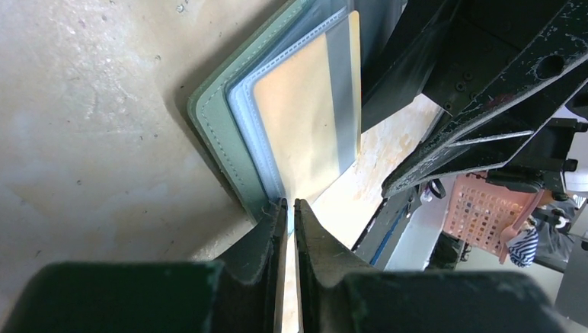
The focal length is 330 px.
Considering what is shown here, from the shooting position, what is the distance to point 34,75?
0.065 meters

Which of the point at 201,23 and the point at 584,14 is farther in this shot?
the point at 584,14

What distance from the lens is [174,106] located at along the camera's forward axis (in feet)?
0.310

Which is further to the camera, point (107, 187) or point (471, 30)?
point (471, 30)

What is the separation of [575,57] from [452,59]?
0.218ft

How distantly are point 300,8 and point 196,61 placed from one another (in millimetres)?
45

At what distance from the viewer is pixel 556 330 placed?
3.0 centimetres

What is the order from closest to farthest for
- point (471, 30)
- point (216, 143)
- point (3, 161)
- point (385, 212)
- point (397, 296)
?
point (397, 296) → point (3, 161) → point (216, 143) → point (471, 30) → point (385, 212)

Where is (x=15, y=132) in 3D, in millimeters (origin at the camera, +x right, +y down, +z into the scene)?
(-56, -7, 65)

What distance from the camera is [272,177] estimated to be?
133 millimetres

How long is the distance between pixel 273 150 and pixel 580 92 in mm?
225

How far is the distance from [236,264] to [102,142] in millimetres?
45

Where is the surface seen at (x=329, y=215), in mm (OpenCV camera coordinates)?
(24, 33, 222)

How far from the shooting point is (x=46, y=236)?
0.076 metres

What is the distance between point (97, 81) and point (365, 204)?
0.783 feet

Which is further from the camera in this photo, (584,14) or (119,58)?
(584,14)

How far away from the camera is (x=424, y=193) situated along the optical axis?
0.503m

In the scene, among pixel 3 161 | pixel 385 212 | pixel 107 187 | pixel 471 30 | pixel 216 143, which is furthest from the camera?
pixel 385 212

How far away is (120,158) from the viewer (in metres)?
0.086

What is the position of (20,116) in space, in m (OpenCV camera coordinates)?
(-0.055, -0.010, 0.065)

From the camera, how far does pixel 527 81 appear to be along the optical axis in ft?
0.419

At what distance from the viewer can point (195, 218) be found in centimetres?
11.6
